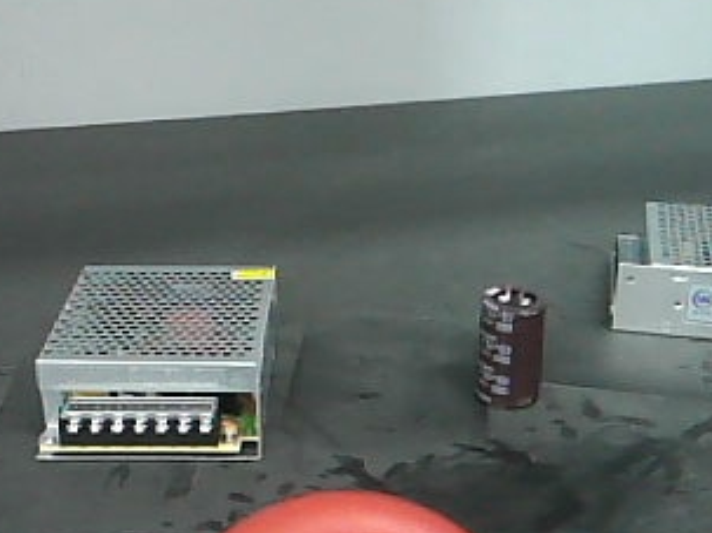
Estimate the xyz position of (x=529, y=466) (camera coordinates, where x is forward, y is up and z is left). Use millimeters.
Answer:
(497, -86, -75)

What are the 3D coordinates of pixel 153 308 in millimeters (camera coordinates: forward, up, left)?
(552, -20, 96)

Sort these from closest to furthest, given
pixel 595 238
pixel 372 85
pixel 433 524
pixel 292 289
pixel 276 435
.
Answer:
pixel 433 524 → pixel 276 435 → pixel 292 289 → pixel 595 238 → pixel 372 85

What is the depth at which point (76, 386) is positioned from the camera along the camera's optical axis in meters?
0.50

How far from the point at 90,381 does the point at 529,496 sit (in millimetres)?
193

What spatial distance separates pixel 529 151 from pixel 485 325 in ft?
1.31

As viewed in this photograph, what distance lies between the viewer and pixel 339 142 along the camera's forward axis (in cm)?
93.1

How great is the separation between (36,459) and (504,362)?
213 millimetres

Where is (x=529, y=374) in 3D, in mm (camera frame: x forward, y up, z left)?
(539, -50, -81)

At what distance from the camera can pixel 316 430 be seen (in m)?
0.52

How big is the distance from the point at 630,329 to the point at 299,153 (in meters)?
0.36

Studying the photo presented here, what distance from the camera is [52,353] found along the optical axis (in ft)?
1.65

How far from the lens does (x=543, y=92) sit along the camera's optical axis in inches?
42.06

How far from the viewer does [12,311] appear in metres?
0.64

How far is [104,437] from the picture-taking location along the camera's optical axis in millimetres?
496

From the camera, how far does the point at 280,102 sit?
3.329 feet

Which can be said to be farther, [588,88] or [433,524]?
[588,88]

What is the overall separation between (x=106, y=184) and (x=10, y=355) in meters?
0.26

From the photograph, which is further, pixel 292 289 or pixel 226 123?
pixel 226 123

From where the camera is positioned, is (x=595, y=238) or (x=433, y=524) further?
(x=595, y=238)

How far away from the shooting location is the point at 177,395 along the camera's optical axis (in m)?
0.50

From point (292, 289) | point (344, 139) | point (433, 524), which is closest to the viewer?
point (433, 524)

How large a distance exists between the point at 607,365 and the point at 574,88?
1.828 ft
